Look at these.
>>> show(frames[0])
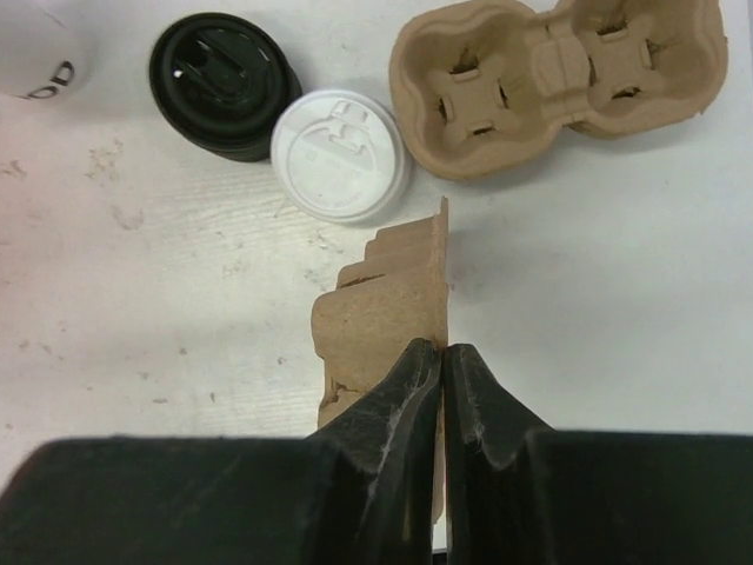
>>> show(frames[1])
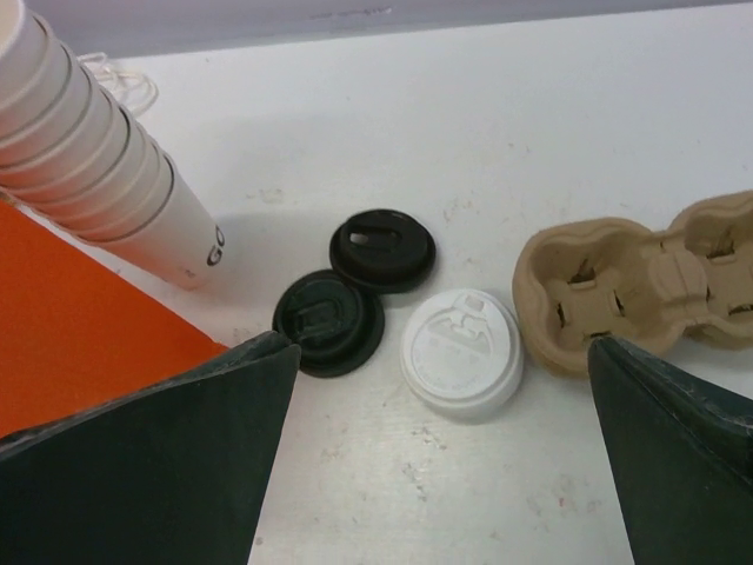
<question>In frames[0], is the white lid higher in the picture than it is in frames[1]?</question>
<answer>yes</answer>
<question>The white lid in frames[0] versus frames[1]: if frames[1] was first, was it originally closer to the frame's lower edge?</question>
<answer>yes</answer>
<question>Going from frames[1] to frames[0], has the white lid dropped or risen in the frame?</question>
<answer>risen</answer>
